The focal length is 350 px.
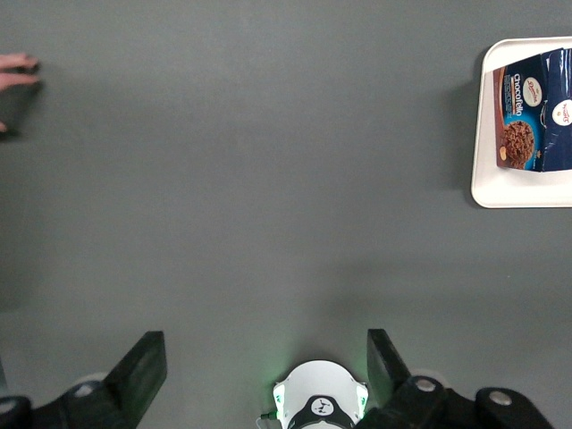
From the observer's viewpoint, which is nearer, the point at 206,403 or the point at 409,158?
the point at 409,158

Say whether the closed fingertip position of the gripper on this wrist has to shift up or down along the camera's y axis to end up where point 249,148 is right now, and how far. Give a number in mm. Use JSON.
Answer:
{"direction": "up", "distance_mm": 169}

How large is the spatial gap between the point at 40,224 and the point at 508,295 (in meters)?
0.857

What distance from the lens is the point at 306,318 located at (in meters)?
0.666

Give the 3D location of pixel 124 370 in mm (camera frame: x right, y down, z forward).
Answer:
(-56, 52, 119)

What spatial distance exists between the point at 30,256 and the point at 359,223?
0.603m

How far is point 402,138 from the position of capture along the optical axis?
1.833ft

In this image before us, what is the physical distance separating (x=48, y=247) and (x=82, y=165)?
0.559 ft

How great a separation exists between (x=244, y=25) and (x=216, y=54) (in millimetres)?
59

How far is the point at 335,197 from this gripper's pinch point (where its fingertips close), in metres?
0.451

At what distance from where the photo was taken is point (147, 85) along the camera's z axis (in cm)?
54.7

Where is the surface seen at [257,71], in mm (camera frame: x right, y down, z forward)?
(-47, -228, 533)

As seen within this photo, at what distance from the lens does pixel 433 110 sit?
541mm

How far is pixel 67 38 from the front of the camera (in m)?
0.530

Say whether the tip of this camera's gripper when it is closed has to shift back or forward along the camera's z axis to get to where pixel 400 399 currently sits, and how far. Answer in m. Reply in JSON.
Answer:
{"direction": "back", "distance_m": 0.067}

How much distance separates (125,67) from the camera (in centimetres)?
54.0

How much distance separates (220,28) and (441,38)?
0.329 metres

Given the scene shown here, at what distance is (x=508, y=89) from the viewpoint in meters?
0.496

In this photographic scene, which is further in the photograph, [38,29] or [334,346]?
[334,346]

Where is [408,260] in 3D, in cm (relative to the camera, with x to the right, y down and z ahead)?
(21.7, 7.5, 62.4)

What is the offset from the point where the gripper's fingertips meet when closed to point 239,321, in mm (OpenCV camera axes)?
(-83, 144, 504)

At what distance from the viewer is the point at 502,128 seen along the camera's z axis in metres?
0.524

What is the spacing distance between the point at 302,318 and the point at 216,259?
199 millimetres

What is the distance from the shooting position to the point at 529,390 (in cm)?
69.1

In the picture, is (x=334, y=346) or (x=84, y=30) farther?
(x=334, y=346)
